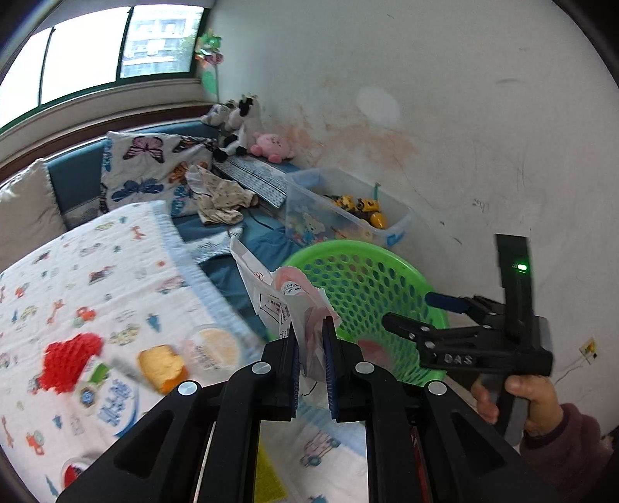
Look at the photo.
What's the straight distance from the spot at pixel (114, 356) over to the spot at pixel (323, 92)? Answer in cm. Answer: 114.9 cm
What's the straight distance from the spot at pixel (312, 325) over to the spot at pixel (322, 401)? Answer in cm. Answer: 6.2 cm
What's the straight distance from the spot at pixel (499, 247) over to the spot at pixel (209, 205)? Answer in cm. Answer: 102.8 cm
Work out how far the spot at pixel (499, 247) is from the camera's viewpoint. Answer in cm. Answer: 13.3 cm
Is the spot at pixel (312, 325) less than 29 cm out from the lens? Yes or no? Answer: Yes
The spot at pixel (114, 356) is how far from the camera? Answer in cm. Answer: 19.9 cm
